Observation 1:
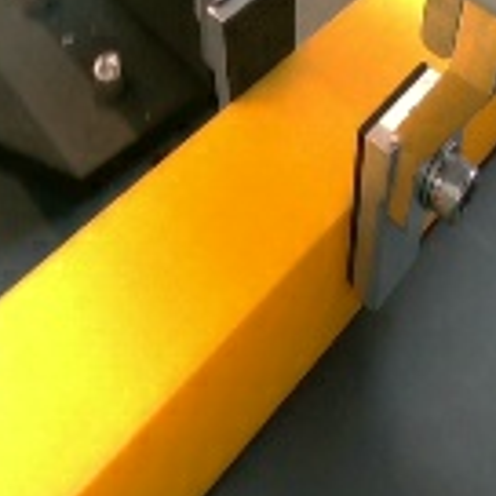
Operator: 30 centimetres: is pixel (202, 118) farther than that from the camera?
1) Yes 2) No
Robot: 2
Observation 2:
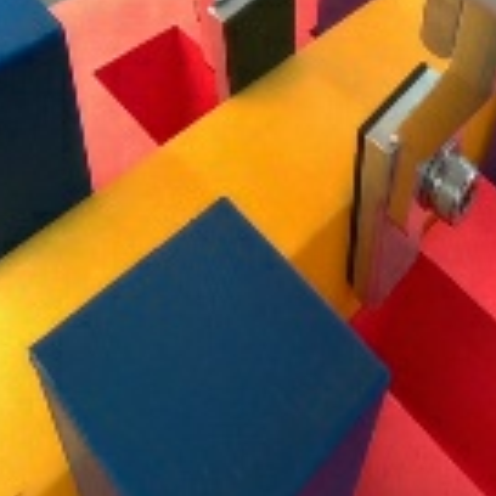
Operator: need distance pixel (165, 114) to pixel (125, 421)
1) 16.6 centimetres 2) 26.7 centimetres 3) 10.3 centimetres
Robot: 1
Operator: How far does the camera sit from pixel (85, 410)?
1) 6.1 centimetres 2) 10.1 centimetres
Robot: 1
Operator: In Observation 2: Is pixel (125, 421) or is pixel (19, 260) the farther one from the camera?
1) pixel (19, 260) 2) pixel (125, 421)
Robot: 1
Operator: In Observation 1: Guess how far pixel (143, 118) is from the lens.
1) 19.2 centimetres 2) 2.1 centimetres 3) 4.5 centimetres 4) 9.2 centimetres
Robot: 1
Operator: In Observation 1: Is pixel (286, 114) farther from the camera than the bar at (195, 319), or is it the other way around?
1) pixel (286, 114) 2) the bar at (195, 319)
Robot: 1
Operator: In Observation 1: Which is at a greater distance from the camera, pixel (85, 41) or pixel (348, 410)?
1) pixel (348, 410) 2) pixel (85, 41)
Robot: 2
